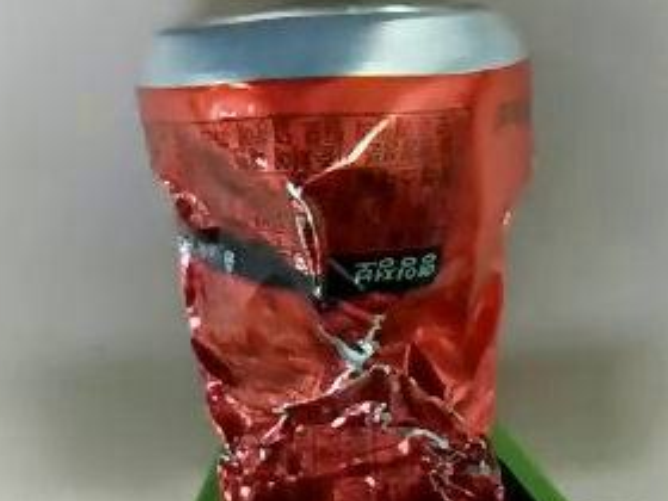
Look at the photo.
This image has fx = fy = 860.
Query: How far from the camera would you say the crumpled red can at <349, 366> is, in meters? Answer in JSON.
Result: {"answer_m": 0.109}
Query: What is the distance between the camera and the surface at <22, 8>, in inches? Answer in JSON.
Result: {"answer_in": 5.1}
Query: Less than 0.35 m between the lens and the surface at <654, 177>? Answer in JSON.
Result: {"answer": true}
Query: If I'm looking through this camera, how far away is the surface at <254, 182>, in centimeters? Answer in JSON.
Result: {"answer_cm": 10.2}
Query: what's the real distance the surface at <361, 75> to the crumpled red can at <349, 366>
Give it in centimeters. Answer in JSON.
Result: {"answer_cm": 3.6}
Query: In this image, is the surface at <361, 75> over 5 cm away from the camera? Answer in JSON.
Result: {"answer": true}
